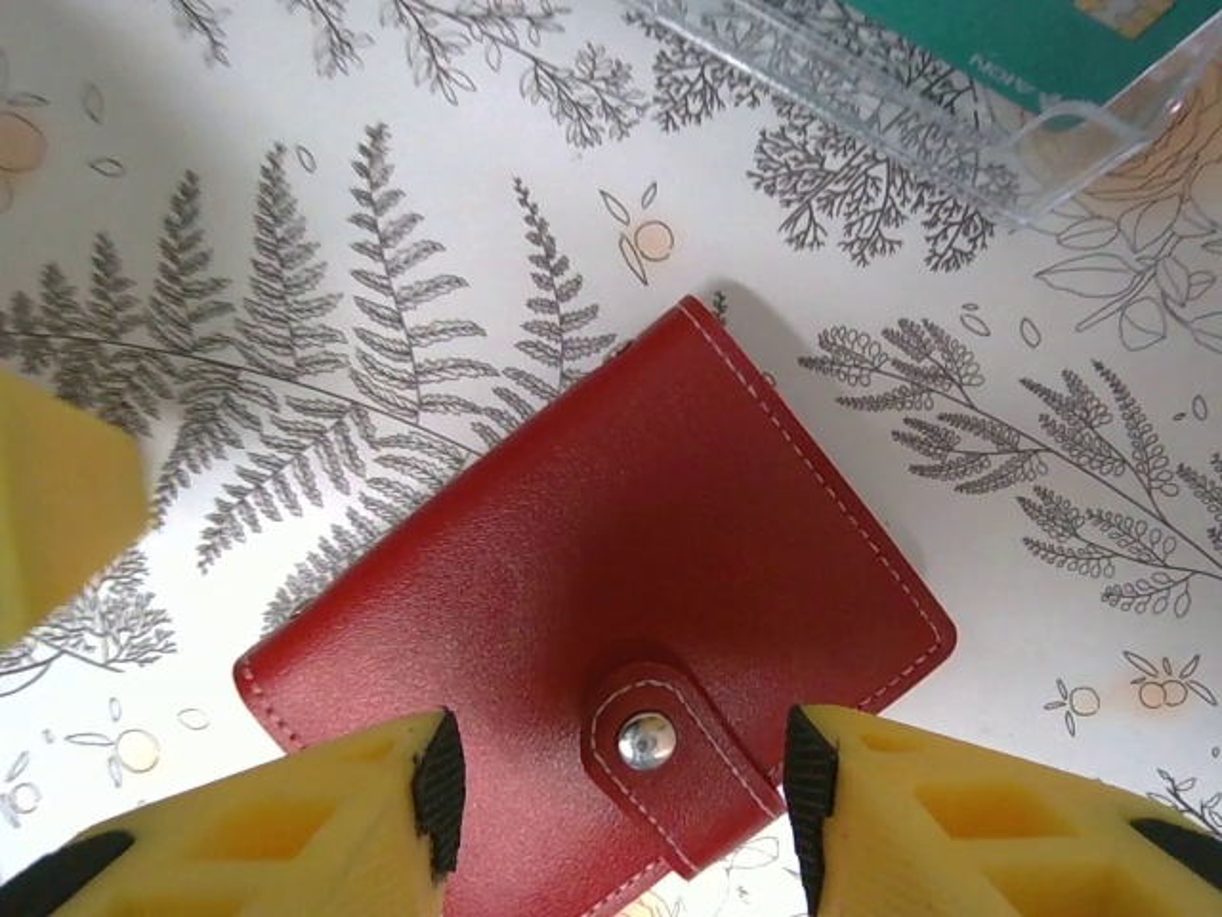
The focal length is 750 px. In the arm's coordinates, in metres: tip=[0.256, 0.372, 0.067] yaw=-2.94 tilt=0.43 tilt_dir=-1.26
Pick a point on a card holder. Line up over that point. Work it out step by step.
Card holder: at (573, 575)
Going straight down, the gripper lands at: (632, 673)
Error right in the image ≈ -0.010 m
Error up in the image ≈ 0.015 m
Image right, in the arm's axes = (cos(yaw), sin(yaw)) = (cos(-2.94), sin(-2.94)) = (-0.980, -0.200)
Image up, in the arm's axes = (-sin(yaw), cos(yaw)) = (0.200, -0.980)
Move = error right * image right + error up * image up = -0.010 * (-0.980, -0.200) + 0.015 * (0.200, -0.980) = (0.013, -0.013) m
New position = tip + move = (0.256, 0.372) + (0.013, -0.013) = (0.269, 0.359) m
Length of the move = sqrt(0.013^2 + (-0.013)^2) = 0.018 m
Lined up to begin with (within 0.02 m)? 0.018 < 0.02, so yes
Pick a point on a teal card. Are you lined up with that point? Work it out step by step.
Teal card: at (1032, 29)
Going straight down, the gripper lands at: (632, 673)
Error right in the image ≈ 0.066 m
Error up in the image ≈ 0.103 m
Image right, in the arm's axes = (cos(yaw), sin(yaw)) = (cos(-2.94), sin(-2.94)) = (-0.980, -0.200)
Image up, in the arm's axes = (-sin(yaw), cos(yaw)) = (0.200, -0.980)
Move = error right * image right + error up * image up = 0.066 * (-0.980, -0.200) + 0.103 * (0.200, -0.980) = (-0.044, -0.114) m
New position = tip + move = (0.256, 0.372) + (-0.044, -0.114) = (0.212, 0.258) m
Length of the move = sqrt((-0.044)^2 + (-0.114)^2) = 0.122 m
Lined up (within 0.02 m)? 0.122 >= 0.02, so no
